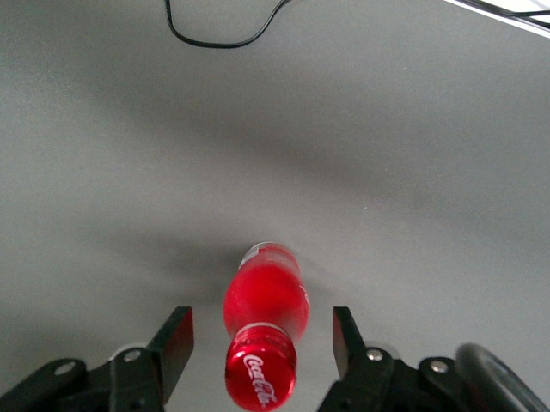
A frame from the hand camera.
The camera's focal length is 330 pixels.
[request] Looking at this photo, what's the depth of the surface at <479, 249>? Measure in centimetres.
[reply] 31.3 cm.
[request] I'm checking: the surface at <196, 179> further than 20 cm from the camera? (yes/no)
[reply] Yes.
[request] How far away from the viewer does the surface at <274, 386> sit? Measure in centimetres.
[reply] 11.6 cm.
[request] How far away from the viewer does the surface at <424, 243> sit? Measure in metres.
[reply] 0.311 m.
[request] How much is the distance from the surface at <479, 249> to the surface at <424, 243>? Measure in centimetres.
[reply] 5.5 cm.
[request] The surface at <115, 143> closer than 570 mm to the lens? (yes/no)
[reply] Yes.
